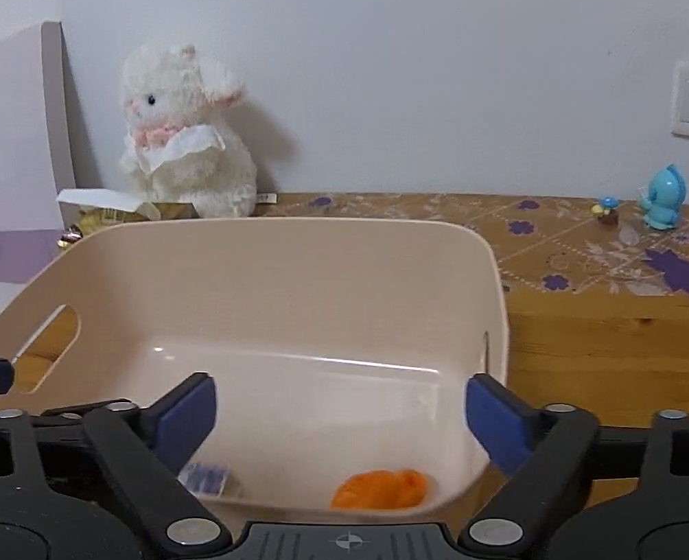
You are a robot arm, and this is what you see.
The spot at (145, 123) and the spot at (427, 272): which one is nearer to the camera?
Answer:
spot at (427, 272)
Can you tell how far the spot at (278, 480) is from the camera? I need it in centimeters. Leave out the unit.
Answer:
30.7
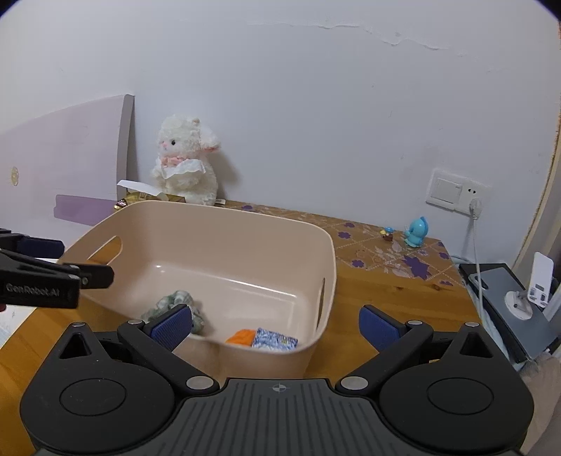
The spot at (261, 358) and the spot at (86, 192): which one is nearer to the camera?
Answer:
spot at (261, 358)
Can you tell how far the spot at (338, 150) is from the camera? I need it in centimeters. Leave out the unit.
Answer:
55.7
